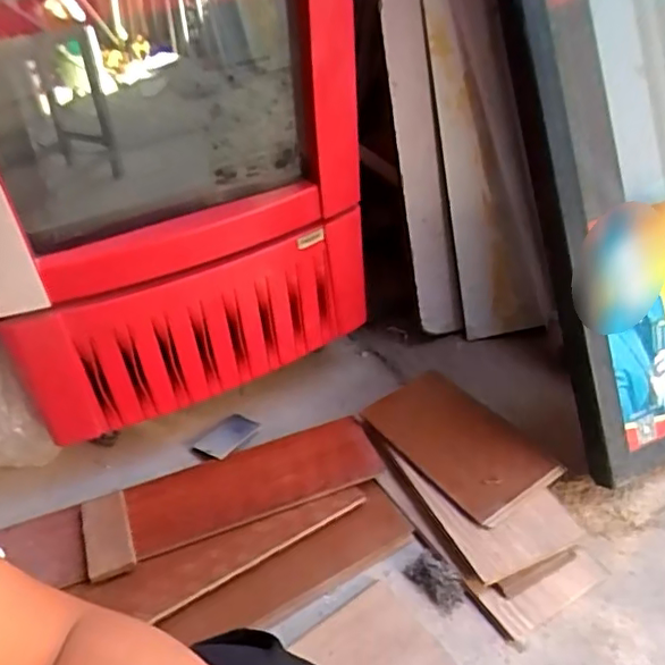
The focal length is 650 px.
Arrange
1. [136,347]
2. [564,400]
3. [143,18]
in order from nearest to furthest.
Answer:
[136,347]
[564,400]
[143,18]

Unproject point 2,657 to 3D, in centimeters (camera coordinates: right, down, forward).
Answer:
(-13.1, 12.9, 25.9)

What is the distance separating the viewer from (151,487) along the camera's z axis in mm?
1034

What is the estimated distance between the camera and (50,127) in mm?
1768

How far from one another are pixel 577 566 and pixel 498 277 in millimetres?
531

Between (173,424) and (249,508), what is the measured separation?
0.779 ft

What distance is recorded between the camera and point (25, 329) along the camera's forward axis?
0.88 m

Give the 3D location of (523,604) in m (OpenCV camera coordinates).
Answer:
(0.250, 0.355, 0.854)

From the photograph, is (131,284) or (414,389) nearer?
(131,284)

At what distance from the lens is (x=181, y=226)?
89.4 centimetres

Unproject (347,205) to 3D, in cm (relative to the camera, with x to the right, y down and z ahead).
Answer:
(2.4, -19.7, 101.8)

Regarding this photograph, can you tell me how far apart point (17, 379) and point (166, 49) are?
1799 millimetres

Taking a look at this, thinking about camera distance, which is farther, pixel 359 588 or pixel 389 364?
pixel 389 364

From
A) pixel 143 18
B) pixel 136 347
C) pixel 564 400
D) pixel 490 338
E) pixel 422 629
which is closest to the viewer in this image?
pixel 422 629

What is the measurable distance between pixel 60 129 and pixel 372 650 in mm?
1558

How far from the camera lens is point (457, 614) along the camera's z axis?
2.801 feet

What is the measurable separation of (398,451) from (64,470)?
1.810 ft

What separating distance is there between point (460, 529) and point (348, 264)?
1.462 ft

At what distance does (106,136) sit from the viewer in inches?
69.83

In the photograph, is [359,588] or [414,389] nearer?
[359,588]

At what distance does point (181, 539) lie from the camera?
954mm

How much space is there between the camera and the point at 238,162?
0.90 metres

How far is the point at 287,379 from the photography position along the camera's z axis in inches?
49.13
